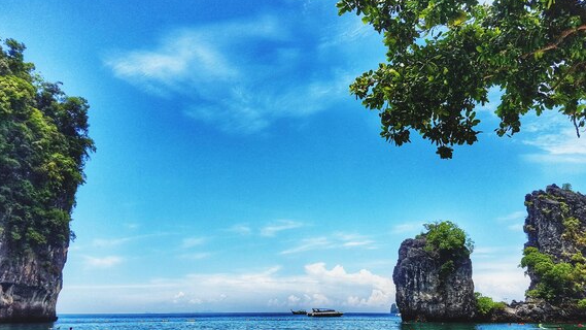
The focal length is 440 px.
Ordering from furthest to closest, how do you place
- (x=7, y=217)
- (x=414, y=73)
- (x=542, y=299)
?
(x=542, y=299), (x=7, y=217), (x=414, y=73)

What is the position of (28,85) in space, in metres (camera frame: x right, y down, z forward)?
(-26.28, -7.93, 44.69)

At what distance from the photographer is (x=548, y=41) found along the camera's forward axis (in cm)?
657

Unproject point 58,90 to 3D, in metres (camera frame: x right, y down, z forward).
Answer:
(-28.08, -8.93, 53.74)

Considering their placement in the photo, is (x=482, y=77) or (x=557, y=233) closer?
(x=482, y=77)

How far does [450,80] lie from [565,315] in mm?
66306

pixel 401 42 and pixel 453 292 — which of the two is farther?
pixel 453 292

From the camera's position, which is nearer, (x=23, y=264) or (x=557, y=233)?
(x=23, y=264)

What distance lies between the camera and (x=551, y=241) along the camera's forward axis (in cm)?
6889

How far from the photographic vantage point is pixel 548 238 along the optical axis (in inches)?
2737

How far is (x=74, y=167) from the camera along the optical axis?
170 ft

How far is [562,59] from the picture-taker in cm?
671

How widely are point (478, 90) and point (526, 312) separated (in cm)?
6614

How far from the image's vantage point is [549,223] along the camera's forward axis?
70211mm

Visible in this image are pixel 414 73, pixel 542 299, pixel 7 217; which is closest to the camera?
pixel 414 73

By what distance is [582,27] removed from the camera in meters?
6.35

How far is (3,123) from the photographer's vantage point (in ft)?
133

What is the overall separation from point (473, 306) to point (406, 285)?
989 centimetres

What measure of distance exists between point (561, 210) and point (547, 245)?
6.13 m

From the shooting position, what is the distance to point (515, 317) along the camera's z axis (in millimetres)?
62181

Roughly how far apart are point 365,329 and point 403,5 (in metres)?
60.0

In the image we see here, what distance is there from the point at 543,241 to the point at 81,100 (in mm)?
70813

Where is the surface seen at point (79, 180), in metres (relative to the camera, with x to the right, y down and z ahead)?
(-24.82, 1.87, 52.19)
